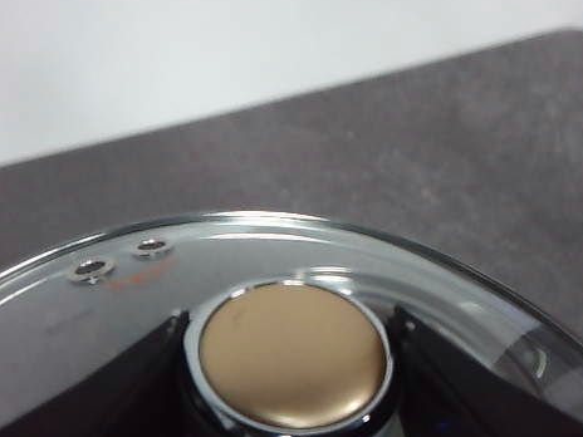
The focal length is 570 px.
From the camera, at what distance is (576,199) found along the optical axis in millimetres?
656

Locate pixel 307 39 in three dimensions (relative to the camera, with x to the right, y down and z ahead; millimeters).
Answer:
(22, -253, 804)

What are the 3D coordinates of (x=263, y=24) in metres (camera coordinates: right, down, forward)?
(-0.038, -0.259, 0.759)

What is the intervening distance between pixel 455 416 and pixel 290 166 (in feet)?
2.049

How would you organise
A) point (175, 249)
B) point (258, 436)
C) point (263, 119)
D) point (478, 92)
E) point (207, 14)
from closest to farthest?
point (258, 436), point (175, 249), point (207, 14), point (263, 119), point (478, 92)

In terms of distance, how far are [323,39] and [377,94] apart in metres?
0.113

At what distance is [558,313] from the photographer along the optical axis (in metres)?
0.533

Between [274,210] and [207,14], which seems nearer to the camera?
[274,210]

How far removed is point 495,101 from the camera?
822mm

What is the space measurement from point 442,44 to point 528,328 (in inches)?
32.19

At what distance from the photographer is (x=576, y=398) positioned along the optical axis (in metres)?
0.165

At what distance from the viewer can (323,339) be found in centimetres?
11.1

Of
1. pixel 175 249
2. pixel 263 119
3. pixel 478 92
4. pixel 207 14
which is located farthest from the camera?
pixel 478 92

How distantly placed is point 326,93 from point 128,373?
0.784 metres

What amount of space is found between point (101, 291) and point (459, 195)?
21.43 inches

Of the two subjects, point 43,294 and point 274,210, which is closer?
point 43,294

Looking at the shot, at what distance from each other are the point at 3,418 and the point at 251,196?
0.519m

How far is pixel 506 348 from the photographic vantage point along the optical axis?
0.179 metres

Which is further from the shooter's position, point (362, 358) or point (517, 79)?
point (517, 79)

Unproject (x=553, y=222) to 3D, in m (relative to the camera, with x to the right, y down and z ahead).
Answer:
(0.286, 0.005, 0.626)

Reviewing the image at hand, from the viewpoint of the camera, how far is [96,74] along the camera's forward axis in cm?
70.0

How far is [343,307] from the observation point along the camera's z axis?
4.64 inches

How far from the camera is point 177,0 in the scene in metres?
0.689
